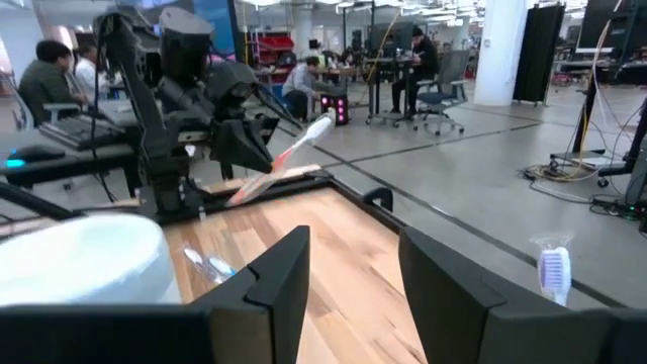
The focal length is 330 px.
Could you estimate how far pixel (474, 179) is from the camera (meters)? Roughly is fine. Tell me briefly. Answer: The depth of pixel (474, 179) is 3.1 meters.
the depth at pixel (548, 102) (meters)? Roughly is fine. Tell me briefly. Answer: The range from the camera to pixel (548, 102) is 5.9 meters.
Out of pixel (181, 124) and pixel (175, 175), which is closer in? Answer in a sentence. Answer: In the comparison between pixel (181, 124) and pixel (175, 175), the closer to the camera is pixel (181, 124).
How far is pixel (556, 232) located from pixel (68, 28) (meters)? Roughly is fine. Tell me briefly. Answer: The distance separating pixel (556, 232) and pixel (68, 28) is roughly 5.8 meters.
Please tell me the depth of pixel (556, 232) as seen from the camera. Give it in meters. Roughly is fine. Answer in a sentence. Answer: From the look of it, pixel (556, 232) is 2.2 meters from the camera.
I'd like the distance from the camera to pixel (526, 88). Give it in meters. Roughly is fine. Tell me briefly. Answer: Pixel (526, 88) appears at a camera distance of 5.8 meters.
